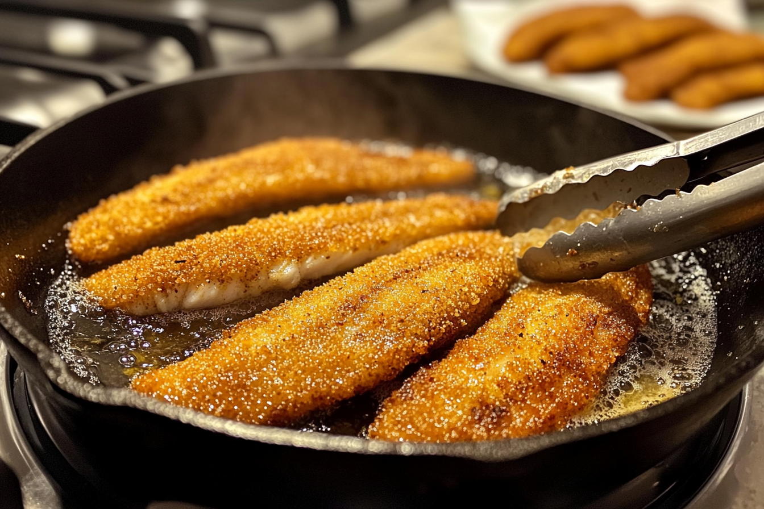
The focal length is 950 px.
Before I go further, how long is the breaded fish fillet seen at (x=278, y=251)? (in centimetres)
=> It comes to about 15.5 centimetres.
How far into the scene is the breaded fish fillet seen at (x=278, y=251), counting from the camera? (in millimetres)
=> 348 millimetres or so.
